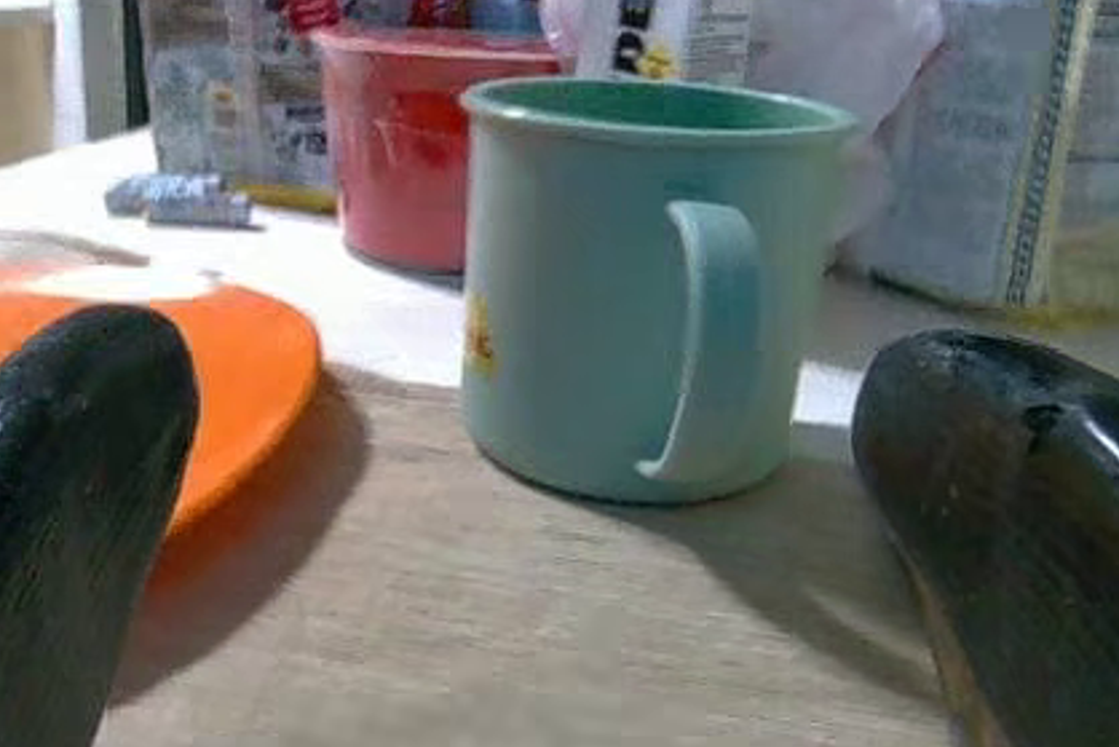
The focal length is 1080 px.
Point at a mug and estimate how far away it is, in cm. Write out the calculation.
Location: (627, 295)
Edges: (465, 277), (812, 305)
Size in pixels = √((812 − 465)² + (305 − 277)²) = 348 px
Real size ≈ 7.4 cm
Depth = focal length × real size / size in pixels = 1080 × 7.4 / 348 = 23.0 cm
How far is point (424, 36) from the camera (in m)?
0.401
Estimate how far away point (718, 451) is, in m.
0.195
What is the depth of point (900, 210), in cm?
38.5
